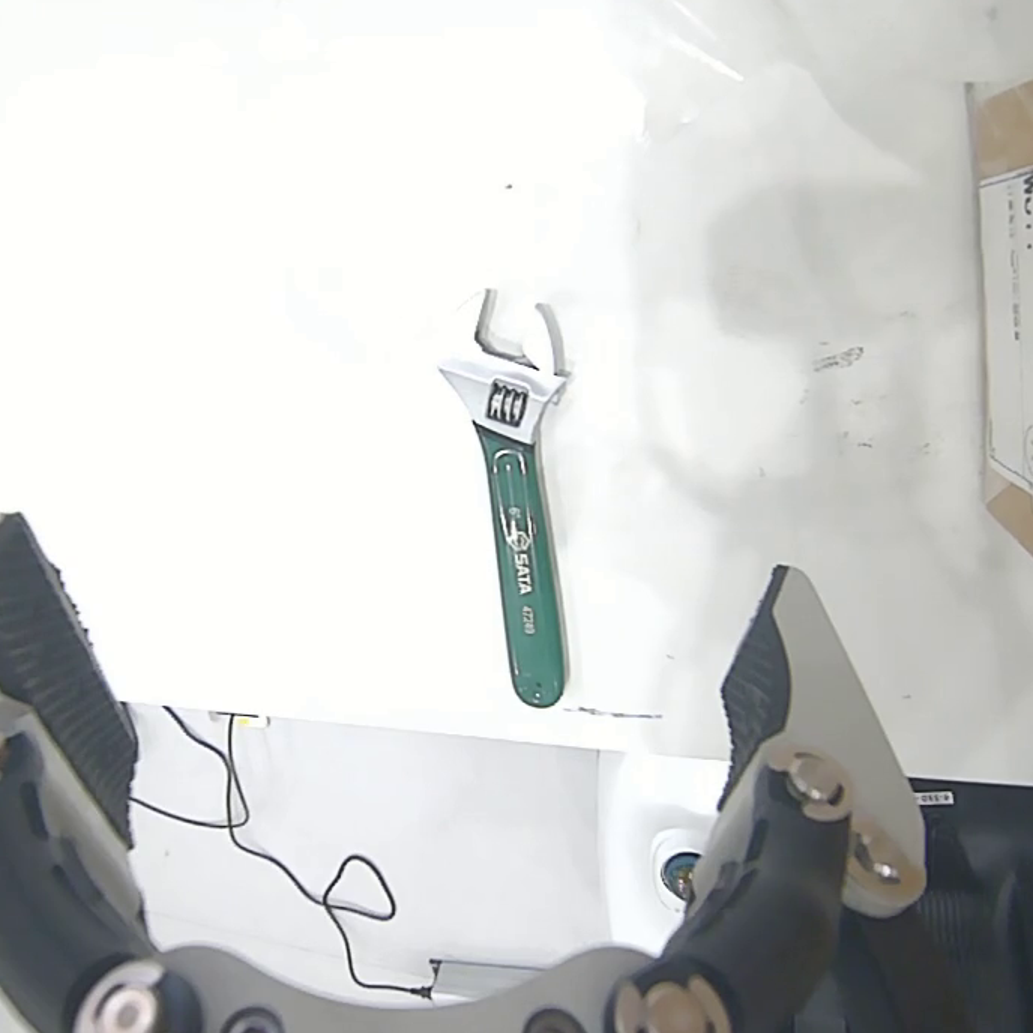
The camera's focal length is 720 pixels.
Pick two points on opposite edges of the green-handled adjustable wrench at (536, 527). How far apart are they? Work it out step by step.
Actual size ~ 13.8 cm
Edges: (486, 292), (565, 662)
Apparent size = sqrt((565 - 486)**2 + (662 - 292)**2) = 378 px
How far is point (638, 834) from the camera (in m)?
0.626
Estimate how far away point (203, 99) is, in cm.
23.5
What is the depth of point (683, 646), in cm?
25.7
